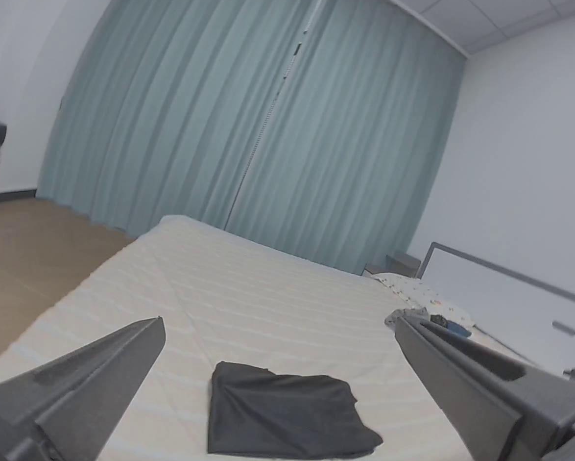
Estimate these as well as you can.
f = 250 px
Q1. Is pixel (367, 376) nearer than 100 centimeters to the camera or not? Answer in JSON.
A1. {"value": true}

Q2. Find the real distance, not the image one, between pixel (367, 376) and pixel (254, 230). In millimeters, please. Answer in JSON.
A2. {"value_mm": 1462}

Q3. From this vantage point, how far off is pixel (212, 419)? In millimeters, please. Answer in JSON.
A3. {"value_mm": 354}

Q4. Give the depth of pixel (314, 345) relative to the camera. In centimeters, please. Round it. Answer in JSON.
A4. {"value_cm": 74}

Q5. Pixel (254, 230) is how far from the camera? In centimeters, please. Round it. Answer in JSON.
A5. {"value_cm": 198}

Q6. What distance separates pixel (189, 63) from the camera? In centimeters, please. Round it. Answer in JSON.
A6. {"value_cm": 160}

